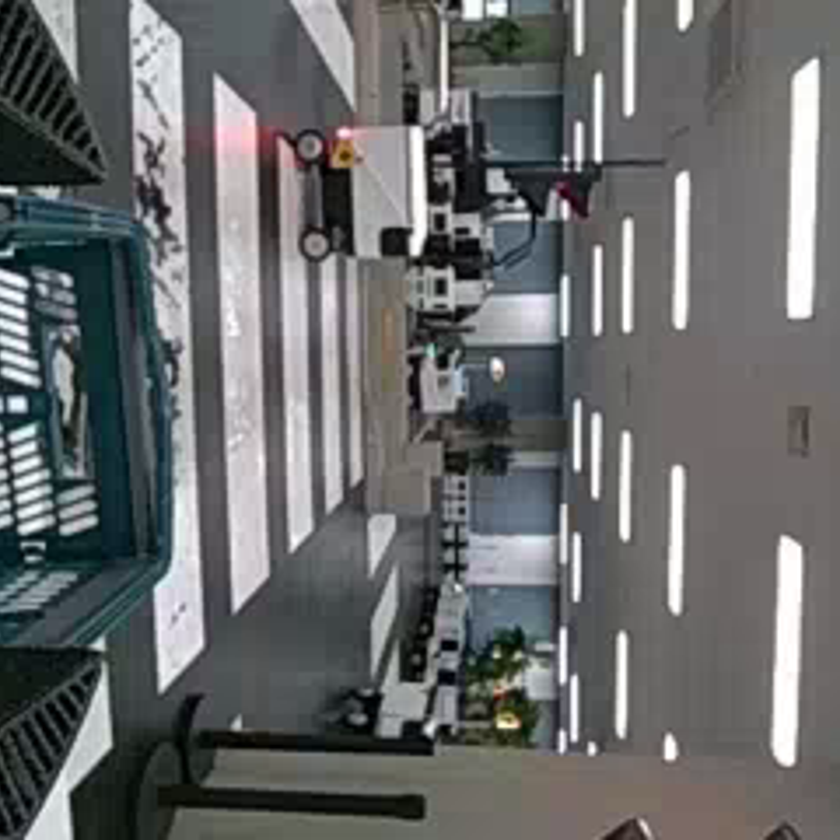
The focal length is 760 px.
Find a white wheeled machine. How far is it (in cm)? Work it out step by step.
Pixel: (362, 162)
Edges: (359, 127), (365, 256)
Span in the image = √((365 − 359)² + (256 − 127)²) = 129 px
Physical span ≈ 71.8 cm
Depth = focal length × physical span ÷ span in the image = 760 × 71.8 ÷ 129 = 423.0 cm
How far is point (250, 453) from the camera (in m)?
3.480
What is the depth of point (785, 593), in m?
4.045
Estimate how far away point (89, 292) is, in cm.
41.3
